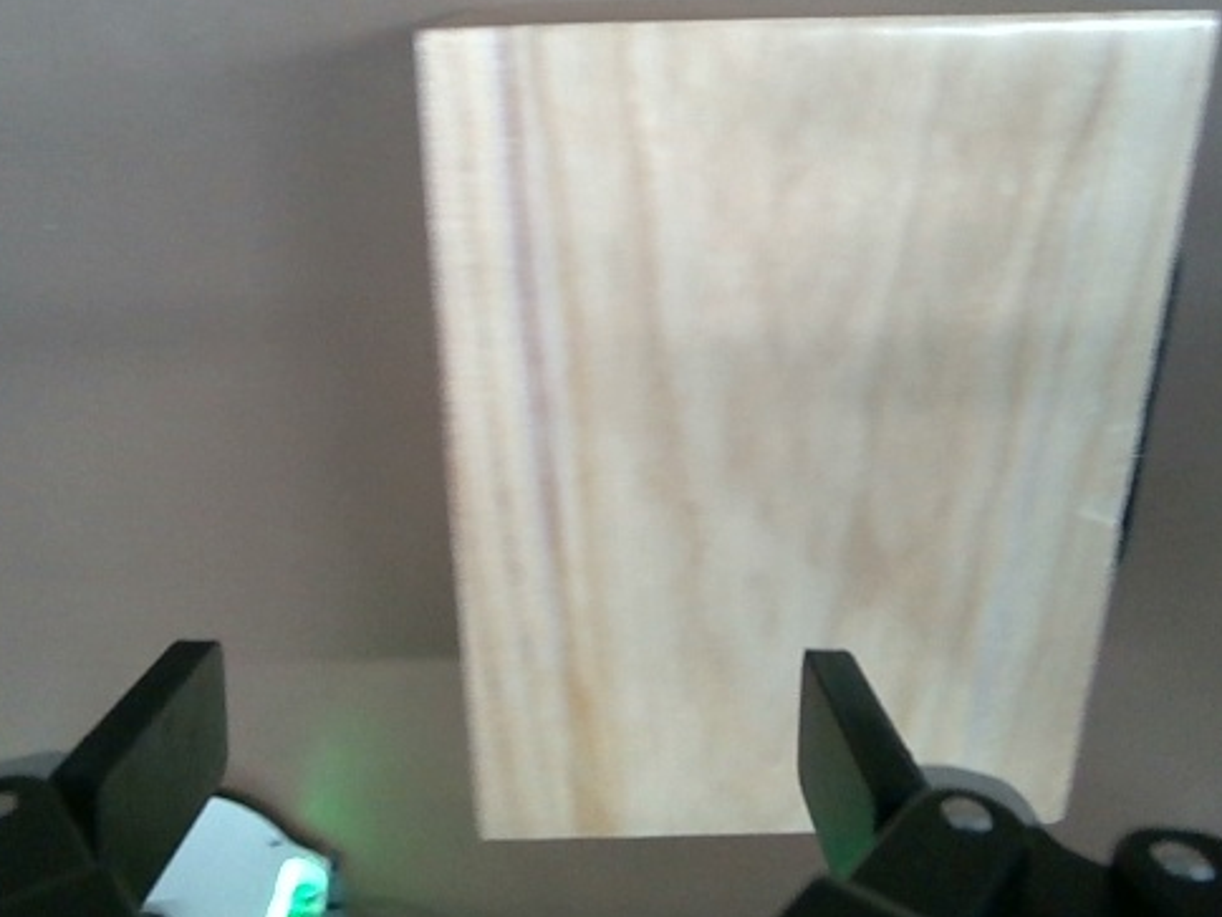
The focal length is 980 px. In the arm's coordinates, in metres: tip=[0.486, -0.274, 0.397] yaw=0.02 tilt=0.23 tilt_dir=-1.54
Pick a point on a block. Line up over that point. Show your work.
Block: pixel (801, 291)
Going straight down, the gripper lands at: (544, 341)
Gap right in the image: about 0.091 m
Gap up in the image: about 0.016 m
Image right, in the arm's axes = (cos(yaw), sin(yaw)) = (cos(0.02), sin(0.02)) = (1.000, 0.020)
Image up, in the arm's axes = (-sin(yaw), cos(yaw)) = (-0.020, 1.000)
Move = gap right * image right + gap up * image up = 0.091 * (1.000, 0.020) + 0.016 * (-0.020, 1.000) = (0.091, 0.018) m
New position = tip + move = (0.486, -0.274) + (0.091, 0.018) = (0.577, -0.256) m
Length of the move = sqrt(0.091^2 + 0.018^2) = 0.093 m
Lined up before moving (within 0.02 m)? 0.093 >= 0.02, so no
